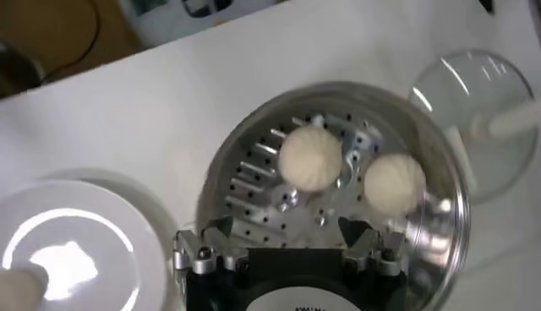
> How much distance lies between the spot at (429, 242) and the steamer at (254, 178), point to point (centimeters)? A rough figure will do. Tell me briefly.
The estimated distance from the steamer at (254, 178) to the spot at (429, 242) is 24 cm.
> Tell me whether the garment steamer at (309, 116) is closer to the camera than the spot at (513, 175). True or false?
This image doesn't seem to have a garment steamer in it.
